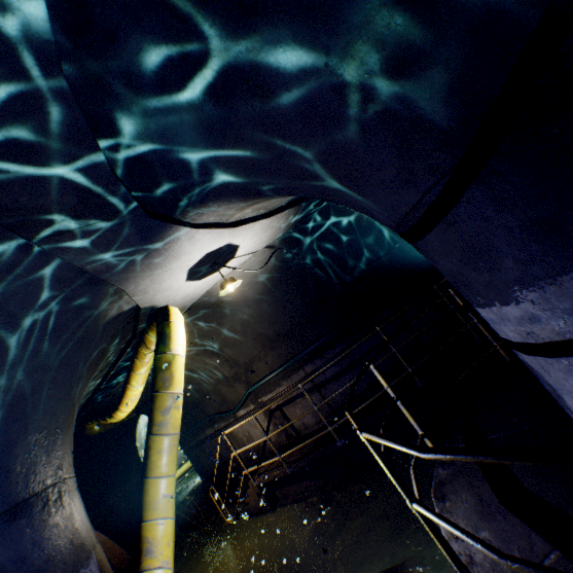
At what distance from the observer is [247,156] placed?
2682 mm

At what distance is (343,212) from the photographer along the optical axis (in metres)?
7.21

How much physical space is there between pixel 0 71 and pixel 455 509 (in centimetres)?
428

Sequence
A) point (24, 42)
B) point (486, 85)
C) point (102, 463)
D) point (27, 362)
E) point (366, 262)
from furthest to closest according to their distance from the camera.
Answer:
point (102, 463) > point (366, 262) > point (27, 362) > point (486, 85) > point (24, 42)

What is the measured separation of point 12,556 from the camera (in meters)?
2.76

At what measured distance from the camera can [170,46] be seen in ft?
5.88

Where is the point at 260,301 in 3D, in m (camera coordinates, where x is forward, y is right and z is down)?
(7.48, -0.61, 0.35)

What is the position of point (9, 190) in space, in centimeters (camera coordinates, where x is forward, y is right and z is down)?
(201, -176, -61)

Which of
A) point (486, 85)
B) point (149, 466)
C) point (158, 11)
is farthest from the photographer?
point (149, 466)

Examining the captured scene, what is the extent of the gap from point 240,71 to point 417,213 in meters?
1.56

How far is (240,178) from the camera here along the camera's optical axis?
10.0ft

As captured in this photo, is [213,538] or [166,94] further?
[213,538]

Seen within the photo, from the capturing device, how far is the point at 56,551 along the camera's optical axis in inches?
125

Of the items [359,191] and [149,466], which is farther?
[149,466]

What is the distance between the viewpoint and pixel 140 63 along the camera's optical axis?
1.83 m

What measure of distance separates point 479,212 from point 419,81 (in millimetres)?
878

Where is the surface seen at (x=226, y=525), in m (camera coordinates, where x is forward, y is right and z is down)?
(8.70, -1.60, 6.29)

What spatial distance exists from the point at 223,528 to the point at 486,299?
9279mm

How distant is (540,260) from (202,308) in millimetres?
6142

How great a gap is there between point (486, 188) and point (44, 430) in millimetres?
4778

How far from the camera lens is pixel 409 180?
7.56ft

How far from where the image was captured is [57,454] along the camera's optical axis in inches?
149

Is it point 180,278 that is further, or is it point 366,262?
point 366,262
